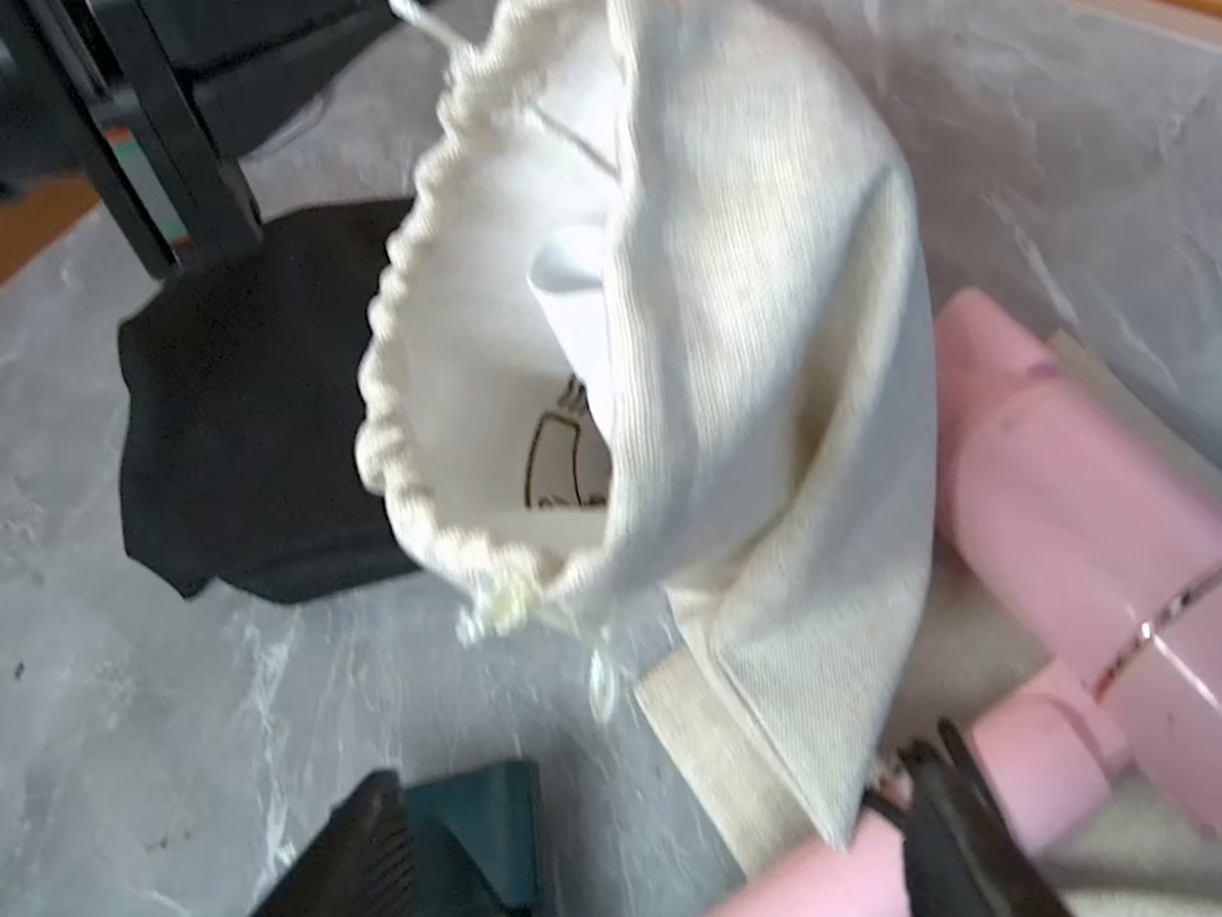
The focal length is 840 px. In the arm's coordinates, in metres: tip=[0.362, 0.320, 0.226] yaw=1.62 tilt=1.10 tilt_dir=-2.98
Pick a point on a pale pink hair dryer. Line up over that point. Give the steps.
Pale pink hair dryer: pixel (1137, 561)
Where the gripper would land: (798, 915)
Offset right in the image ≈ 0.100 m
Offset up in the image ≈ 0.072 m
Image right, in the arm's axes = (cos(yaw), sin(yaw)) = (cos(1.62), sin(1.62)) = (-0.049, 0.999)
Image up, in the arm's axes = (-sin(yaw), cos(yaw)) = (-0.999, -0.049)
Move = offset right * image right + offset up * image up = 0.100 * (-0.049, 0.999) + 0.072 * (-0.999, -0.049) = (-0.077, 0.096) m
Target = tip + move = (0.362, 0.320) + (-0.077, 0.096) = (0.285, 0.416) m
Length of the move = sqrt((-0.077)^2 + 0.096^2) = 0.123 m
Already lined up (within 0.02 m)? 0.123 >= 0.02, so no
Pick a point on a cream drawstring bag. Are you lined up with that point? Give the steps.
Cream drawstring bag: pixel (731, 226)
Where the gripper would land: (798, 915)
Offset right in the image ≈ 0.009 m (measured parallel to the ground, though from here the point appears left of the landing spot)
Offset up in the image ≈ 0.101 m
Image right, in the arm's axes = (cos(yaw), sin(yaw)) = (cos(1.62), sin(1.62)) = (-0.049, 0.999)
Image up, in the arm's axes = (-sin(yaw), cos(yaw)) = (-0.999, -0.049)
Move = offset right * image right + offset up * image up = 0.009 * (-0.049, 0.999) + 0.101 * (-0.999, -0.049) = (-0.101, 0.004) m
Target = tip + move = (0.362, 0.320) + (-0.101, 0.004) = (0.261, 0.324) m
Length of the move = sqrt((-0.101)^2 + 0.004^2) = 0.101 m
Lined up (within 0.02 m)? 0.101 >= 0.02, so no
